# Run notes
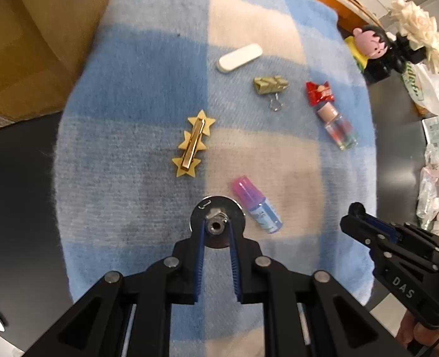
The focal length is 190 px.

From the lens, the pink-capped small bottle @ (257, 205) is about 6.2in away.
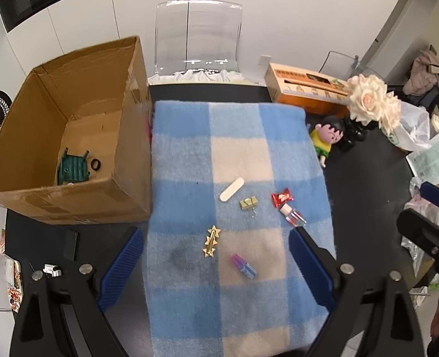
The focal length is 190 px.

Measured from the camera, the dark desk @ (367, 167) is 19.4in away.
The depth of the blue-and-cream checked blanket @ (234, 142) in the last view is 16.7in.
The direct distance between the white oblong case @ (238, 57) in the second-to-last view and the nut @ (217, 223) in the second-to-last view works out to 6.3in.
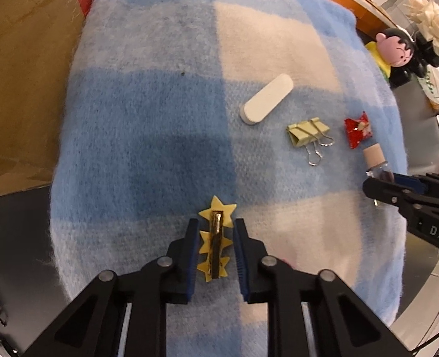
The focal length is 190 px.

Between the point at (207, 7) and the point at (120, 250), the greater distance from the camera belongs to the point at (207, 7).
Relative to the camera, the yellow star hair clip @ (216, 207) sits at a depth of 4.8in.
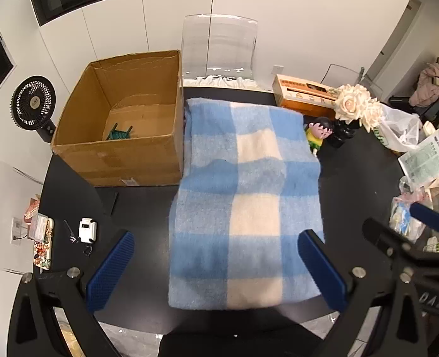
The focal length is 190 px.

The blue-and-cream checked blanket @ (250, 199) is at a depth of 19.1in.
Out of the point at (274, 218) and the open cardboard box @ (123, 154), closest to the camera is the open cardboard box @ (123, 154).
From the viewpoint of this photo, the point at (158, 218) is 18.3in away.
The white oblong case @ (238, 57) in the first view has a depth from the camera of 6.6in.
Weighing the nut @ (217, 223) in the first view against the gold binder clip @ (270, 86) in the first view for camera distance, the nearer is the nut.
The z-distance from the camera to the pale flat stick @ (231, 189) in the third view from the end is 14.9in.
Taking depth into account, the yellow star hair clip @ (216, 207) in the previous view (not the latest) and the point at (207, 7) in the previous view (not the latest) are 7.4in apart.
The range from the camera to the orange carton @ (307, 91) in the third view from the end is 18.9in.
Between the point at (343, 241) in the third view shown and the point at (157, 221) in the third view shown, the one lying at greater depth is the point at (343, 241) in the third view shown.
